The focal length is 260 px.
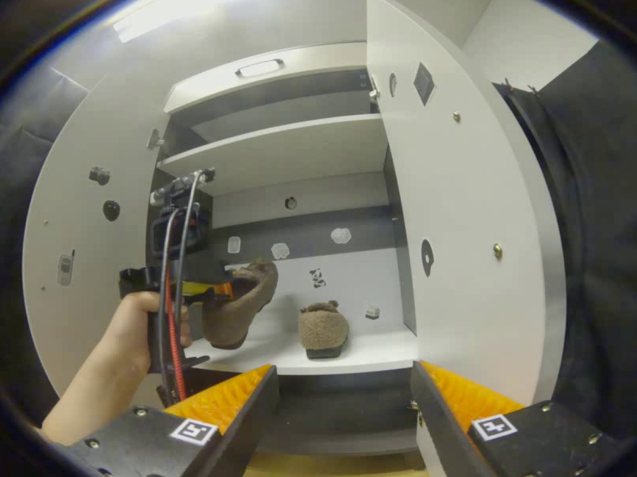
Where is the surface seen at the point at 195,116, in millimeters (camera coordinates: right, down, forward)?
(-332, -373, 548)

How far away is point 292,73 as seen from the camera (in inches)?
18.19

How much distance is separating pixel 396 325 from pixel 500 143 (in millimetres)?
585

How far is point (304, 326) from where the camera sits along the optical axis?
38.2 centimetres

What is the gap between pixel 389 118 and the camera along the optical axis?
34.1cm

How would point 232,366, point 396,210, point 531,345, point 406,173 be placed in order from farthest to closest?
point 396,210 > point 232,366 > point 406,173 > point 531,345

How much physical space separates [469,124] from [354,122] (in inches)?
14.30

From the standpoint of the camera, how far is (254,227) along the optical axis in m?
0.71

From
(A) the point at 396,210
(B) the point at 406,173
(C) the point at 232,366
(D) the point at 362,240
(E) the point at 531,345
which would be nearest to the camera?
(E) the point at 531,345

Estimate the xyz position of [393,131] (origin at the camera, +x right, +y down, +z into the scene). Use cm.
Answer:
(10.6, -18.6, 33.9)

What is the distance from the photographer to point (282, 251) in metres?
0.68

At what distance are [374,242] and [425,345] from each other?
39.8 cm

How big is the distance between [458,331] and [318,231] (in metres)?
0.53

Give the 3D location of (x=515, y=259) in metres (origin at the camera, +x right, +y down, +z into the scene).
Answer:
(0.097, 0.009, 0.098)

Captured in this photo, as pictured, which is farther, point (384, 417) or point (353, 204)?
point (353, 204)

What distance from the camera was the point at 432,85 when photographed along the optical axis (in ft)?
0.51

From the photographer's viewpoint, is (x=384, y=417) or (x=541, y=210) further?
(x=384, y=417)

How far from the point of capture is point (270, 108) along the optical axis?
0.58 metres

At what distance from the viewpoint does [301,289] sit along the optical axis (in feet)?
2.15

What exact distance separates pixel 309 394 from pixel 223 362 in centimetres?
29.8

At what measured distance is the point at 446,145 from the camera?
167 millimetres

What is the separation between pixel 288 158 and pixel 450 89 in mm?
480

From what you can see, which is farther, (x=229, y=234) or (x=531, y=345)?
(x=229, y=234)
